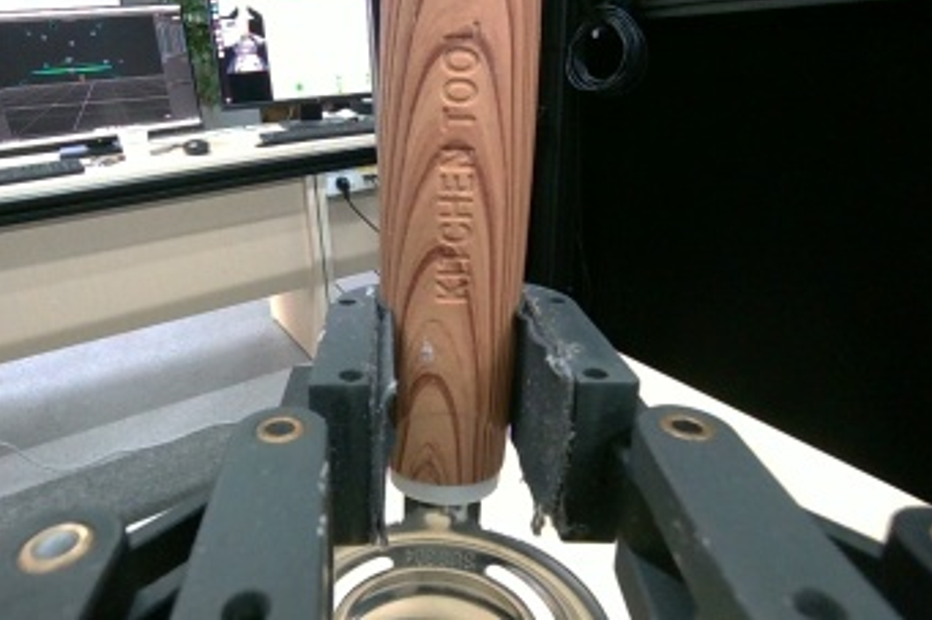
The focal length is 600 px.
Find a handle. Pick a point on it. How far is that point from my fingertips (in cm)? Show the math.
Where the fingertips would meet: pixel (449, 332), depth: about 11.4 cm
Handle: pixel (455, 170), depth: about 9.1 cm
Ahead = object depth - fingertip depth = 9.1 - 11.4 = -2.3 cm
Right of the fingertips: about -0.1 cm
Down from the fingertips: about -2.6 cm
Straight-line distance = sqrt(ahead^2 + right^2 + down^2) = sqrt((-2.3)^2 + (-0.1)^2 + (-2.6)^2) = 3.5 cm
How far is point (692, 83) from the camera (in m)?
1.254
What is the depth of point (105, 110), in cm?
171.7
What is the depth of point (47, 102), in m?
1.635
